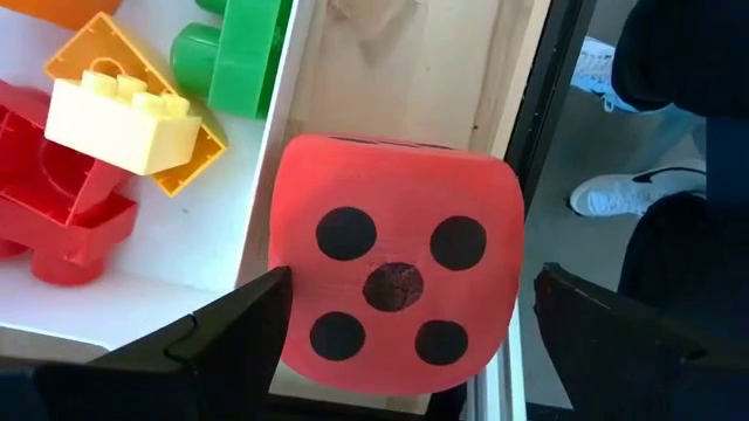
> Robot, how far are your fingertips from the red black-dotted die? No need to be exact.
About 6 mm
